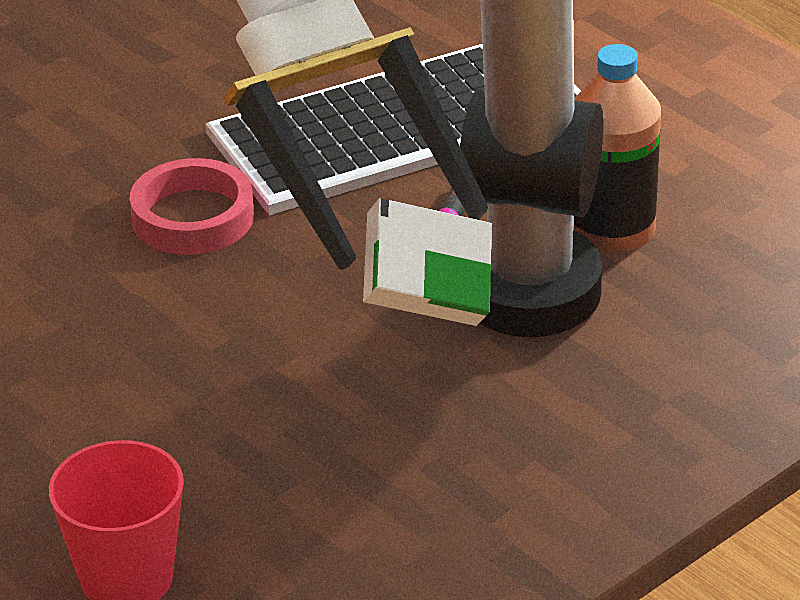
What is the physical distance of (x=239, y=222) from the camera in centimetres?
210.6

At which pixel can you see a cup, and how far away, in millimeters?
(115, 501), 1817 millimeters

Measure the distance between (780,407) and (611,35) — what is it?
1.679 feet

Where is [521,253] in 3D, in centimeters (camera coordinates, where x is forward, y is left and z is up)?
(198.7, -9.1, 3.5)

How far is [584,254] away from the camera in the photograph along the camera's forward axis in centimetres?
203.3

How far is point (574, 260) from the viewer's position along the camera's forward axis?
2.03 m

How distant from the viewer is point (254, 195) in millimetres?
2156

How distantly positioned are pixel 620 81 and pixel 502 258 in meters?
0.16

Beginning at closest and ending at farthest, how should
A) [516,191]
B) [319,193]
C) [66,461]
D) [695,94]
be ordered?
[319,193]
[66,461]
[516,191]
[695,94]

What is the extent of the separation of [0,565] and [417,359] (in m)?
0.36

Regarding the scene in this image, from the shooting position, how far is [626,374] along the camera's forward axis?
1975 millimetres

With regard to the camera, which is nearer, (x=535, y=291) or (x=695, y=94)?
(x=535, y=291)

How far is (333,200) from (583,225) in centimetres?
21.0

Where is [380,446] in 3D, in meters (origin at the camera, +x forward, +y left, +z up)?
(1.917, 0.014, -0.106)

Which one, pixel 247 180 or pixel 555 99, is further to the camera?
pixel 247 180

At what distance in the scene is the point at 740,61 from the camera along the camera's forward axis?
2.30 meters

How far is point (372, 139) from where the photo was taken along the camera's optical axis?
2.19 metres

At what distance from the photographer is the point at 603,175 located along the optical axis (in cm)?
204.6
